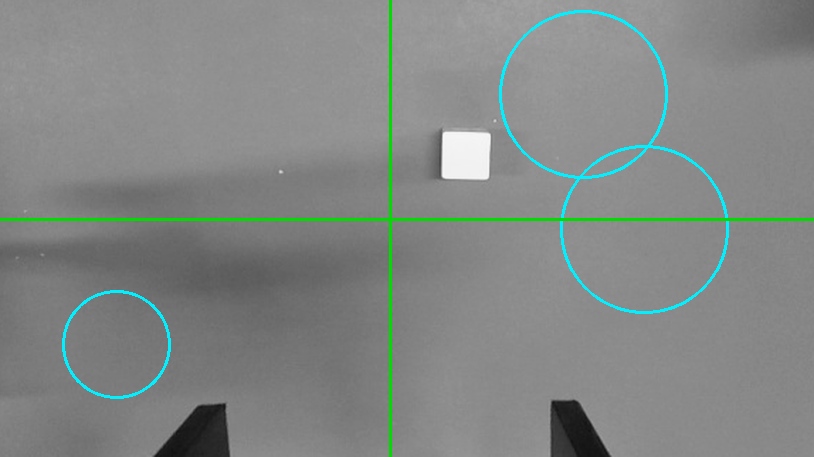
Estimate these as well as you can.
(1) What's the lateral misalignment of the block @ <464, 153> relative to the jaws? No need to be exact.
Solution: right by 55 mm
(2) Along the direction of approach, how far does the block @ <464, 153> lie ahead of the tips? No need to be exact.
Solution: about 419 mm
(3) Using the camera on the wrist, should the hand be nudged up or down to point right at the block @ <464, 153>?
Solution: up
